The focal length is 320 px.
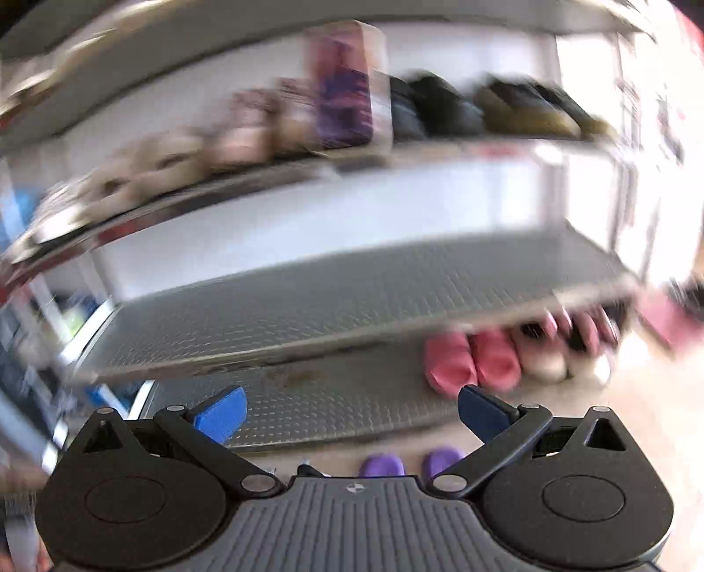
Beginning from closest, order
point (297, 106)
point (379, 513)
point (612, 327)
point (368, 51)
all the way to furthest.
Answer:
point (379, 513)
point (368, 51)
point (297, 106)
point (612, 327)

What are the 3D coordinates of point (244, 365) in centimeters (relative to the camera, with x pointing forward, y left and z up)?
(48.2, 17.0, -8.9)

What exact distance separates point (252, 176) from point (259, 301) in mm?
294

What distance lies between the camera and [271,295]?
0.605 metres

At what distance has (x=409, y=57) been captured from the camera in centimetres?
48.7

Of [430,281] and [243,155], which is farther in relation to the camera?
[430,281]

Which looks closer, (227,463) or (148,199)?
(227,463)

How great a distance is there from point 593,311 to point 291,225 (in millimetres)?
689

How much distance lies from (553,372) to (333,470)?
51.2 cm

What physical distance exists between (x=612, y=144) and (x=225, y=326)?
69.6 cm

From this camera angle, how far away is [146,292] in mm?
718

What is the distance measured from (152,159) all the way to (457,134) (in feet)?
1.382

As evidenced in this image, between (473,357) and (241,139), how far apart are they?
60.9 cm

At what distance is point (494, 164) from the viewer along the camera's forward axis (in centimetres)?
63.1

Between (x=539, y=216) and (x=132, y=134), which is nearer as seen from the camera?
(x=132, y=134)

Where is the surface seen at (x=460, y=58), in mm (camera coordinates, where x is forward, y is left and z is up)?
(486, -211, 499)

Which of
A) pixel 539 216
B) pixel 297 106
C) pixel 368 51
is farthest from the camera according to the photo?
pixel 539 216

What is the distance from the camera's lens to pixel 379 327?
47.6 cm

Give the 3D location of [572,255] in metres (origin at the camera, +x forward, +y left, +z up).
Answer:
(0.549, -0.441, 0.106)

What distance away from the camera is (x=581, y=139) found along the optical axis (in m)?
0.322

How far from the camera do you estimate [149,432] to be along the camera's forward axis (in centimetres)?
7.2

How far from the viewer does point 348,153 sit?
0.329 metres

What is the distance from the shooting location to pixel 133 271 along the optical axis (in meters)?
0.683
